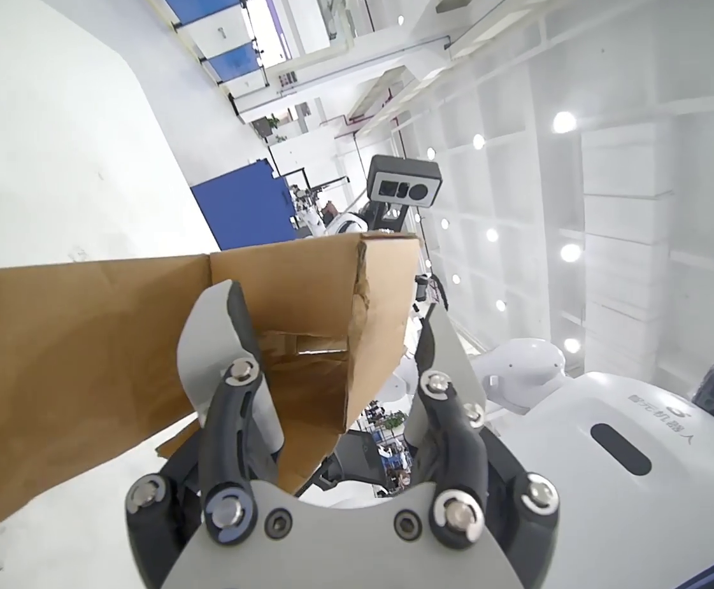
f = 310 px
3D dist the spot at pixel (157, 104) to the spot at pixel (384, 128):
6.14 m
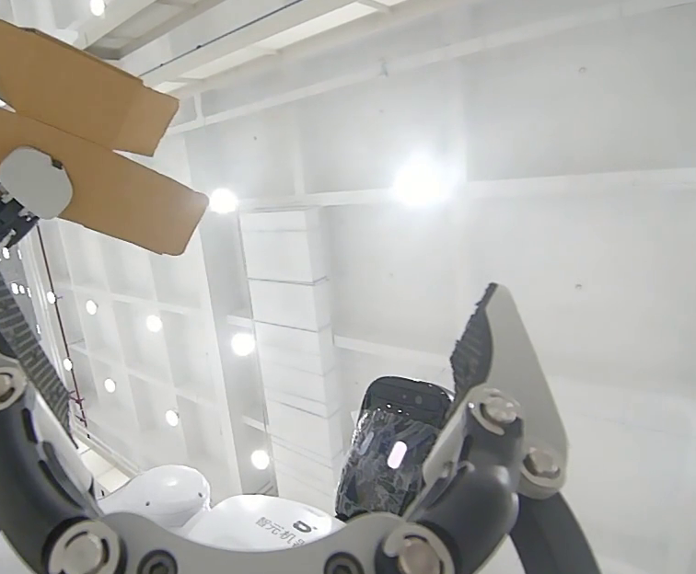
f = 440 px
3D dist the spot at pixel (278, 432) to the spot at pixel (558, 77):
5.43 m
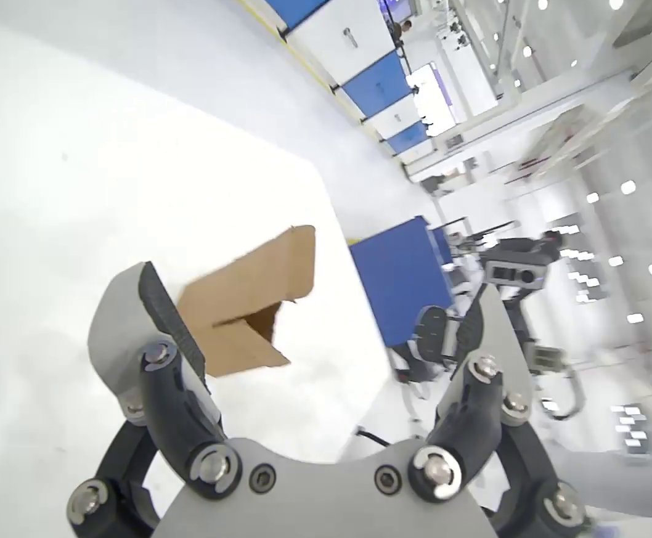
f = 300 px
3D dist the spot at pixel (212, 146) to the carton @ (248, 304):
0.33 m
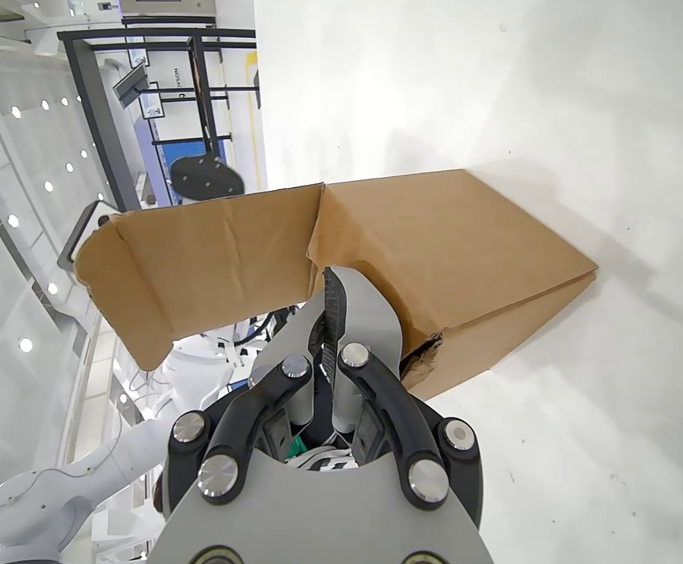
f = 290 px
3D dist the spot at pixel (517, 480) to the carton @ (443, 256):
0.16 m
